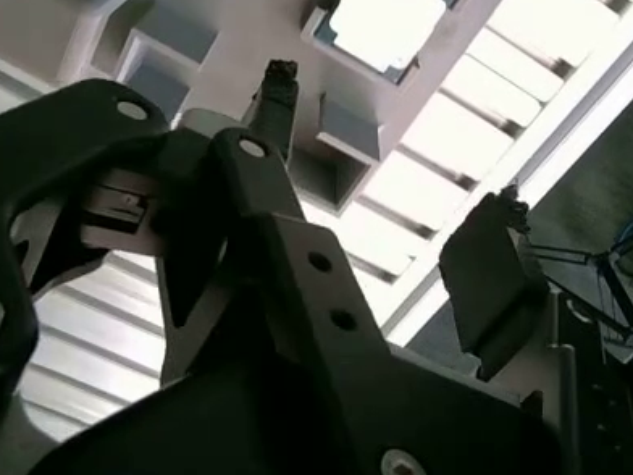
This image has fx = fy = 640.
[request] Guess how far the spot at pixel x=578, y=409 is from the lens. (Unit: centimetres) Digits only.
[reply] 8.5
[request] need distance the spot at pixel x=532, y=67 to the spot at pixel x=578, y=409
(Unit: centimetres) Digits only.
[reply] 27.2
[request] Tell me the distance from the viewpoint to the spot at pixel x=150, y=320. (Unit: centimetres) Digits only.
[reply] 43.3
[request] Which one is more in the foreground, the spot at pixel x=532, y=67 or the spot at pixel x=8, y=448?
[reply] spot at pixel x=8, y=448
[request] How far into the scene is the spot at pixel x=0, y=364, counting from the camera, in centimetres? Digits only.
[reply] 6.2
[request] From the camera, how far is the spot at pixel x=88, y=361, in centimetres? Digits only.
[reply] 45.7
